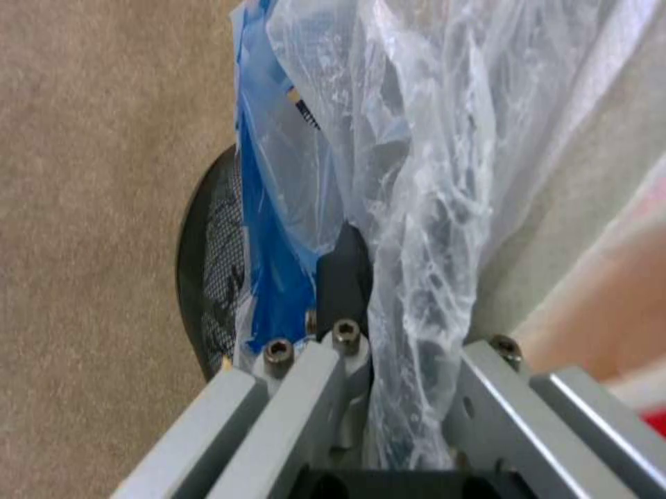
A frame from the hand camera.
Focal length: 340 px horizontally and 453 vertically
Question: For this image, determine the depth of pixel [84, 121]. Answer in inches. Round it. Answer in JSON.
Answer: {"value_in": 17}

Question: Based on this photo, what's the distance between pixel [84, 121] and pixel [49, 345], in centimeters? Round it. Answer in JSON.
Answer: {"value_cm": 21}

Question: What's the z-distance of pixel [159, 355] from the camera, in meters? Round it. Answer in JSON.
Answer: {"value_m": 0.40}

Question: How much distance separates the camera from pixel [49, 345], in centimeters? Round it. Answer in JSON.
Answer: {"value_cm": 36}

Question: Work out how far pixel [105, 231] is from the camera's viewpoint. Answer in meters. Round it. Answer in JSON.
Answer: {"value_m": 0.41}

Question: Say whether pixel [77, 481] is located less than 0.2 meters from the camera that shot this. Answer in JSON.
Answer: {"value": false}

